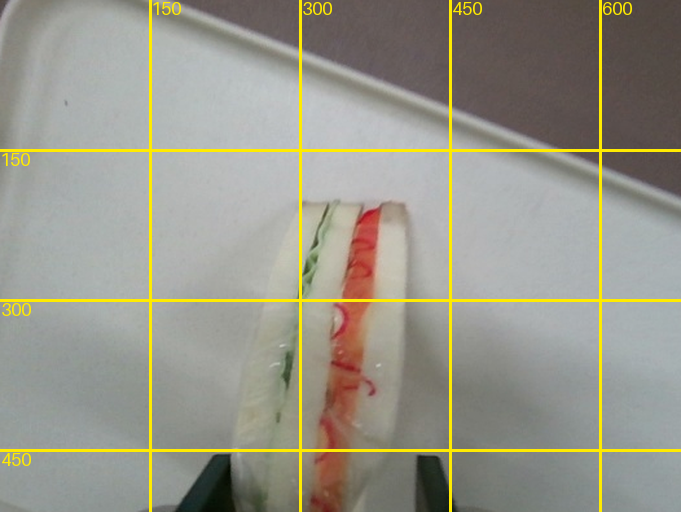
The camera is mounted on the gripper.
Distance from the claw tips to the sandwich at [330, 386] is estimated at 0.03 m.
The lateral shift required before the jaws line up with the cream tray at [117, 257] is 0.10 m left.
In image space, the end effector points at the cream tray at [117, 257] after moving up.
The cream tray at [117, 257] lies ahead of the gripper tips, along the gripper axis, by 0.08 m.
